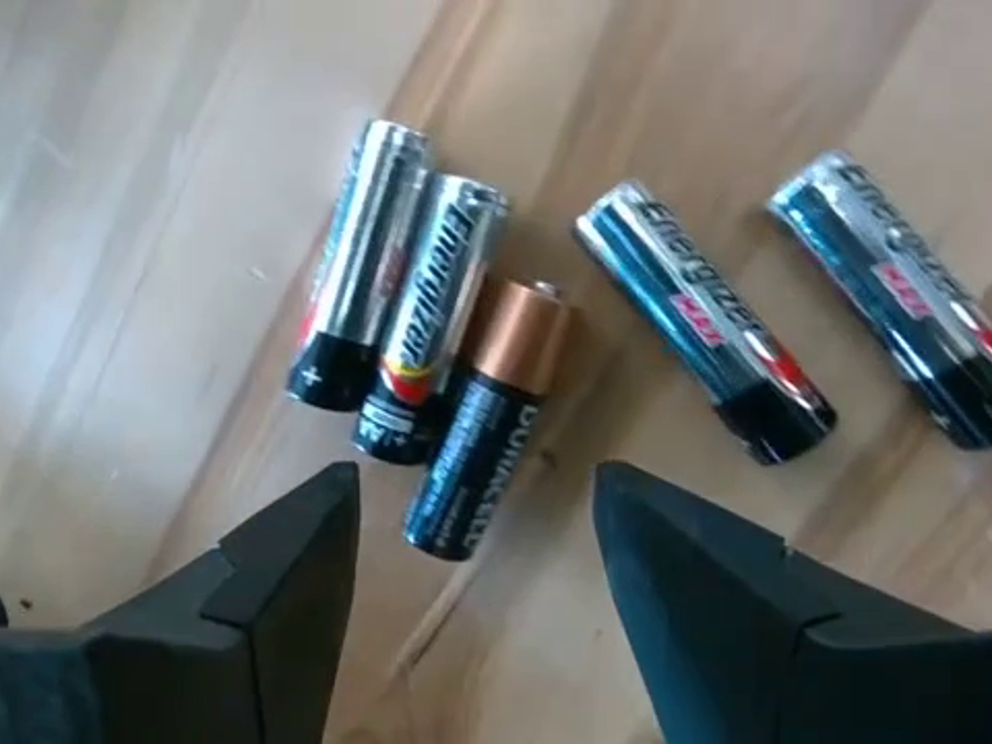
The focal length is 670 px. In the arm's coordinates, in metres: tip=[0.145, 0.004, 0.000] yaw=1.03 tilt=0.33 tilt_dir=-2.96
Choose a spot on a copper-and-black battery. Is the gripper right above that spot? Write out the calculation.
Copper-and-black battery: at (525, 331)
Going straight down, the gripper lands at: (491, 487)
Error right in the picture ~ 0.005 m
Error up in the picture ~ 0.026 m
Picture right, in the arm's axes = (cos(yaw), sin(yaw)) = (cos(1.03), sin(1.03)) = (0.515, 0.857)
Picture up, in the arm's axes = (-sin(yaw), cos(yaw)) = (-0.857, 0.515)
Move = error right * picture right + error up * picture up = 0.005 * (0.515, 0.857) + 0.026 * (-0.857, 0.515) = (-0.020, 0.018) m
Target = tip + move = (0.145, 0.004) + (-0.020, 0.018) = (0.125, 0.022) m
Distance to move = sqrt((-0.020)**2 + 0.018**2) = 0.027 m
Lined up (within 0.02 m)? 0.027 >= 0.02, so no
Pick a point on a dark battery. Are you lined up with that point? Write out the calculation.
Dark battery: at (364, 261)
Going straight down, the gripper lands at: (491, 487)
Error right in the picture ~ -0.022 m
Error up in the picture ~ 0.038 m
Picture right, in the arm's axes = (cos(yaw), sin(yaw)) = (cos(1.03), sin(1.03)) = (0.515, 0.857)
Picture up, in the arm's axes = (-sin(yaw), cos(yaw)) = (-0.857, 0.515)
Move = error right * picture right + error up * picture up = -0.022 * (0.515, 0.857) + 0.038 * (-0.857, 0.515) = (-0.044, 0.001) m
Target = tip + move = (0.145, 0.004) + (-0.044, 0.001) = (0.101, 0.005) m
Distance to move = sqrt((-0.044)**2 + 0.001**2) = 0.044 m
Lined up (within 0.02 m)? 0.044 >= 0.02, so no
